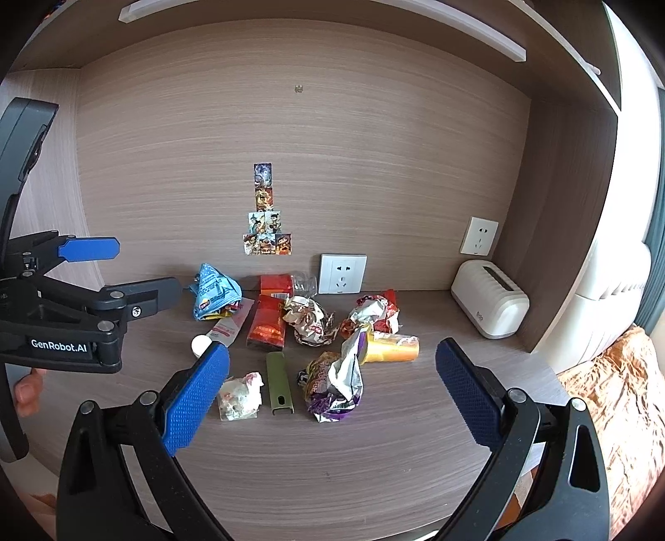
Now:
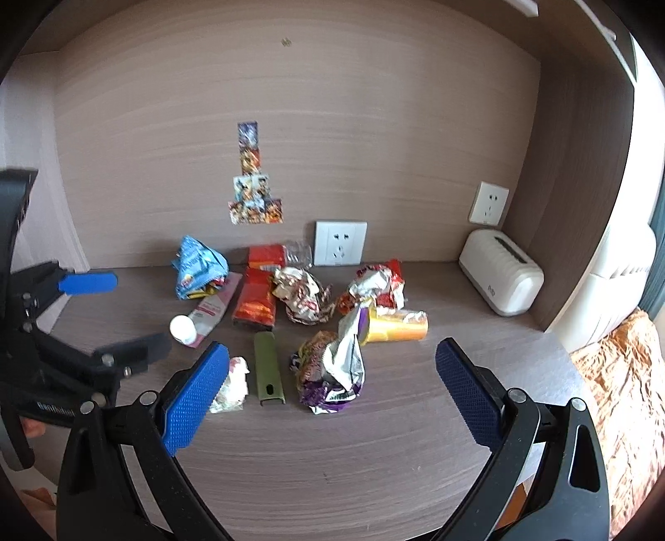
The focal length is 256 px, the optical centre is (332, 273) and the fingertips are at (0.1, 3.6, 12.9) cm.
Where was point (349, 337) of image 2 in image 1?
[350, 356]
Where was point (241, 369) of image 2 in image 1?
[257, 382]
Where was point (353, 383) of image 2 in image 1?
[353, 395]
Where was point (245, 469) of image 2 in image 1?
[253, 469]
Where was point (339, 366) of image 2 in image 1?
[341, 380]
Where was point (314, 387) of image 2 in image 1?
[320, 397]
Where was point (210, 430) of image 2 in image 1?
[225, 435]
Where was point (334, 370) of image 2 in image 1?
[338, 383]
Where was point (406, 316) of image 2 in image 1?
[400, 340]
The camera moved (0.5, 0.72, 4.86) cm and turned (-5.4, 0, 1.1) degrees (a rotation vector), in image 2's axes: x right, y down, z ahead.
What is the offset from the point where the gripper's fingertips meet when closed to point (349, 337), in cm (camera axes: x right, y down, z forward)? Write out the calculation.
Same point in image 1: (350, 356)
Lens distortion: small
Corrected for the turn = (350, 356) rotated by (5.4, 0, -1.1) degrees = (351, 330)
Shift in y = 330 - 337 = -7 px, too small to triangulate
Depth by eye: about 22.8 cm
Right of the camera = (x - centre x) * depth / focal length = (349 - 332) * 22.8 / 256 = 1.5 cm
Down from the camera = (y - centre y) * depth / focal length = (337 - 273) * 22.8 / 256 = 5.7 cm
From the fingertips = (right, down, depth) - fingertips = (1.5, 5.7, 22.8) - (0.1, 3.6, 12.9) = (1.4, 2.1, 9.9) cm
Between the fingers? no
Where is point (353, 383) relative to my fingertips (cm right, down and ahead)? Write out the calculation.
Same point in image 1: (353, 395)
Lens distortion: too large to triangulate
Depth by eye: about 21.5 cm
Right of the camera: about 1.9 cm
Down from the camera: about 9.9 cm
From the fingertips = (right, down, depth) - fingertips = (1.9, 9.9, 21.5) - (0.1, 3.6, 12.9) = (1.8, 6.3, 8.6) cm
Between the fingers? no
